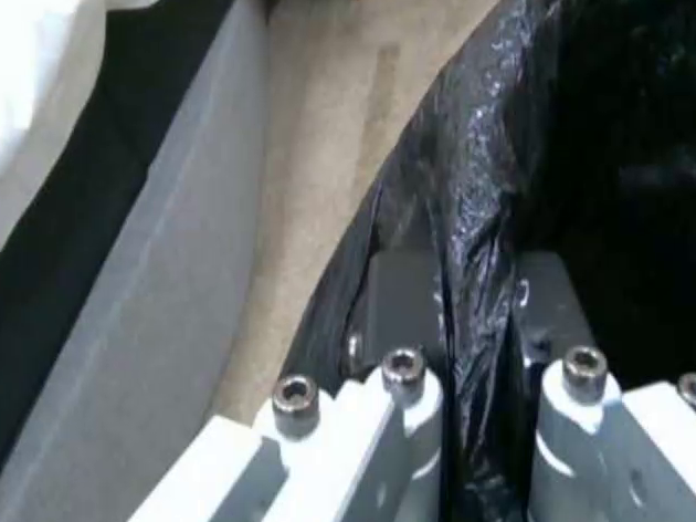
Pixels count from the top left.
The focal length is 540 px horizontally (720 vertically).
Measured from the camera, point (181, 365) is 23.7 in away.
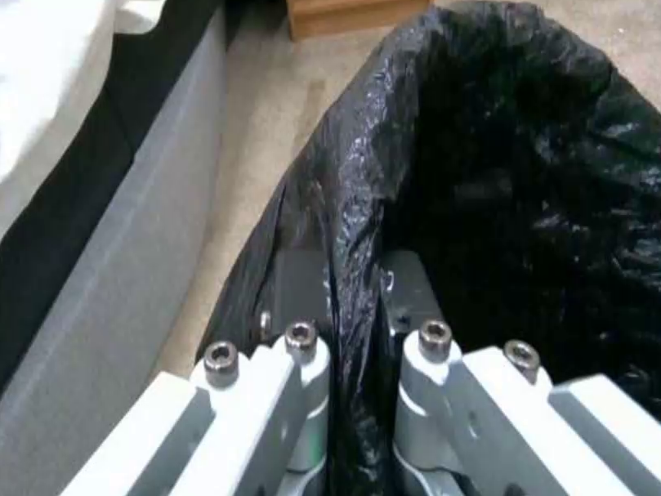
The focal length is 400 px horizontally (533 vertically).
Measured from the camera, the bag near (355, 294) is 4.1 in away.
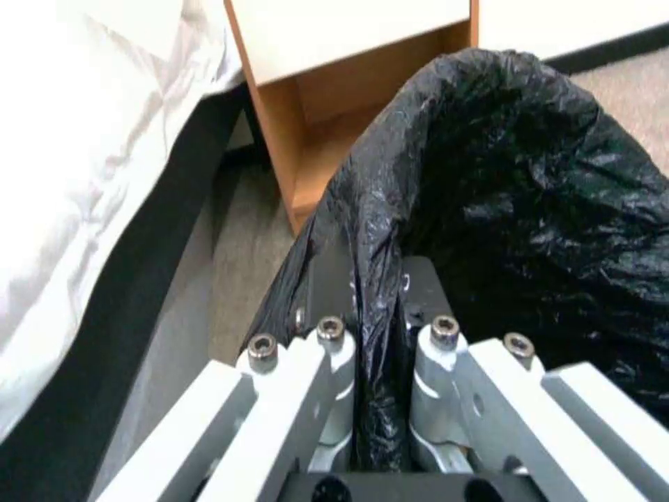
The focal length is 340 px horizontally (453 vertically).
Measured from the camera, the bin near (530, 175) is 7.0 in away.
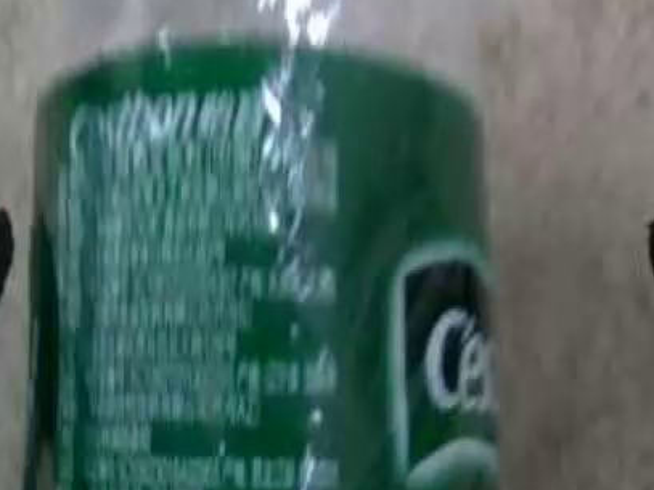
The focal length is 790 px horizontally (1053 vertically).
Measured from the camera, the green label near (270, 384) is 2.6 in away.
